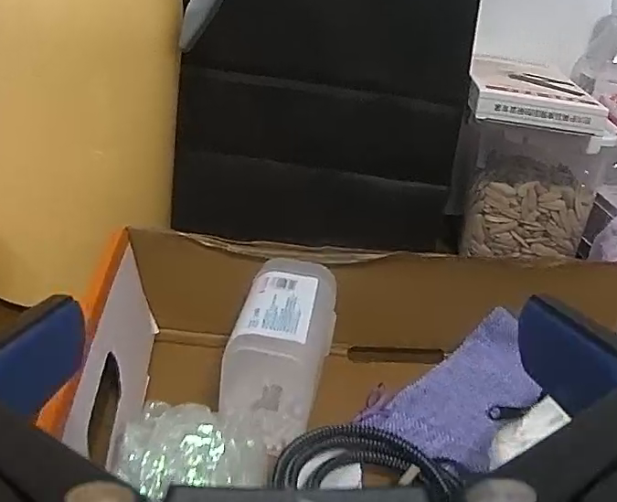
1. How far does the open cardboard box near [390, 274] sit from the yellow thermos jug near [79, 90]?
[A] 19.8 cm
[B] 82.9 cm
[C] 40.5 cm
A
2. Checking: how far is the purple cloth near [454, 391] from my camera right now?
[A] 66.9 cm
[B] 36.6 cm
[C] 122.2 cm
B
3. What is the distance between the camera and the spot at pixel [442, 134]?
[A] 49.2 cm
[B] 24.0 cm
A
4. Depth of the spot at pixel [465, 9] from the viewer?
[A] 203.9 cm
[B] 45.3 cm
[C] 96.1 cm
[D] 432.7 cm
B
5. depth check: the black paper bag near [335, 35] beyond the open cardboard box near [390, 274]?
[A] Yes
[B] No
A
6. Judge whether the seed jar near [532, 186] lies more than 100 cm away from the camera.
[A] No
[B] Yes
A
